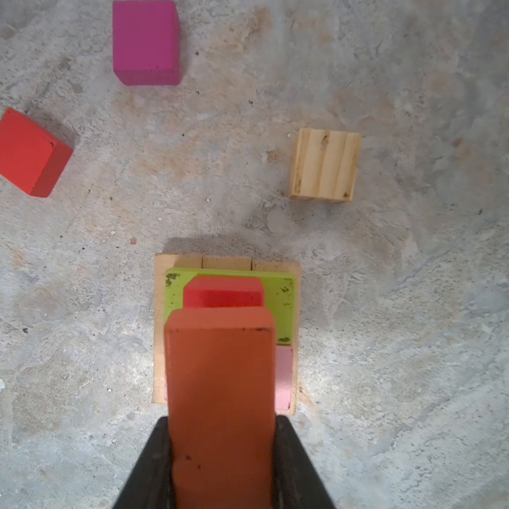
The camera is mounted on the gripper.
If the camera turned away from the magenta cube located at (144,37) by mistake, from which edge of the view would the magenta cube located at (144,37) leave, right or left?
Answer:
left
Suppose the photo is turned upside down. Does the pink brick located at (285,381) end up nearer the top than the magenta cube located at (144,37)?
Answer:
yes
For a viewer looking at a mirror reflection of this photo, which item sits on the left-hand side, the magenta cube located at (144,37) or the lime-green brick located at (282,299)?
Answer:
the lime-green brick
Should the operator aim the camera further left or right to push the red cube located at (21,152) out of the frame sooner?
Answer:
right
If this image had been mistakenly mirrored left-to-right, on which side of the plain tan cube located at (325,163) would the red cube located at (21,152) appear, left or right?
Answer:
right
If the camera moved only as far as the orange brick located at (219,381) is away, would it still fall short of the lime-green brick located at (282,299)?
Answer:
yes
